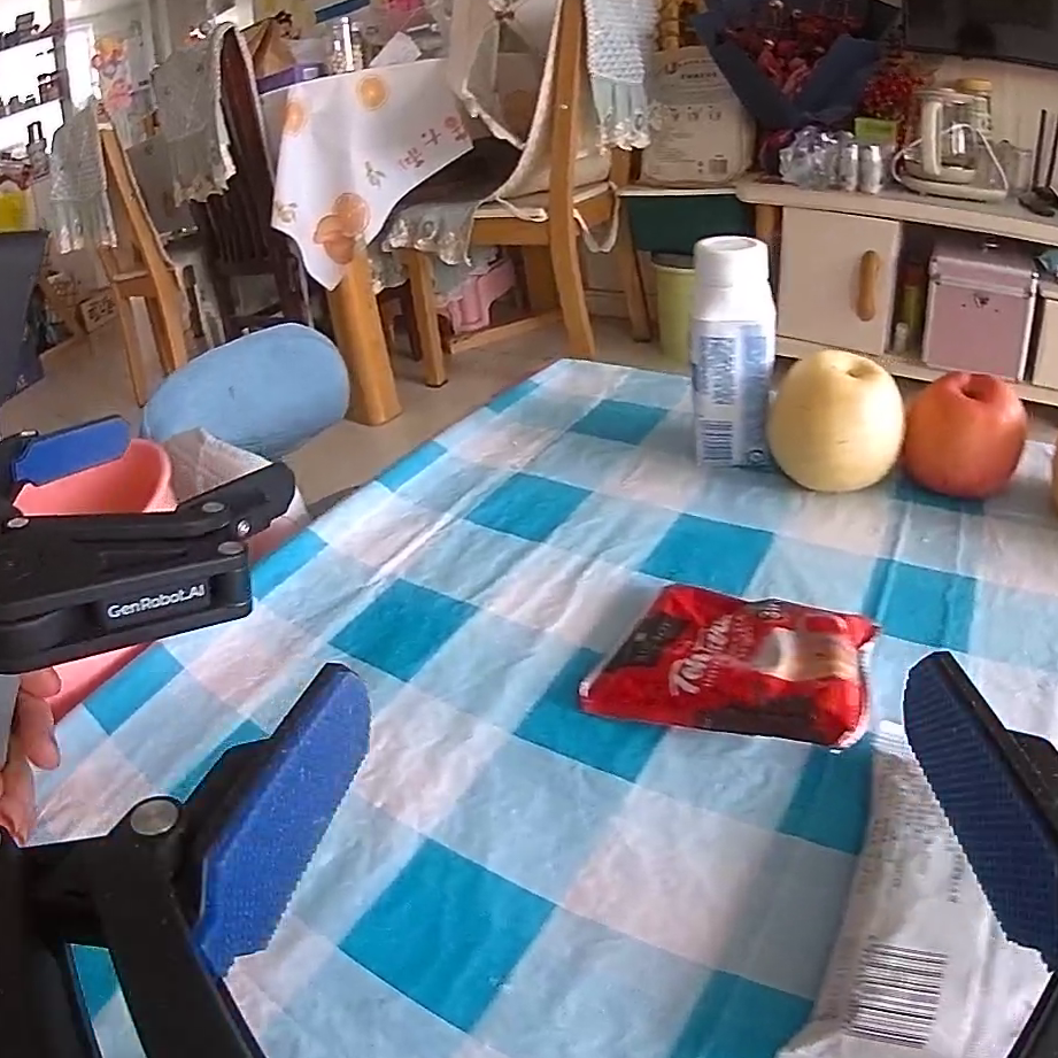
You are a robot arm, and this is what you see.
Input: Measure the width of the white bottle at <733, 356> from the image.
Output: 5 cm.
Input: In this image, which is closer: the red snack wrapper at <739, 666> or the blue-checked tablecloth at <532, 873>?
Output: The blue-checked tablecloth.
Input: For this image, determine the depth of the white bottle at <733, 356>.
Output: 39 cm.
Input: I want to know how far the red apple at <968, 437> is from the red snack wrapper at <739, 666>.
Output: 20 cm.
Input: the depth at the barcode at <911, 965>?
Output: 15 cm.
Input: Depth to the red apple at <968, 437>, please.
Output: 36 cm.
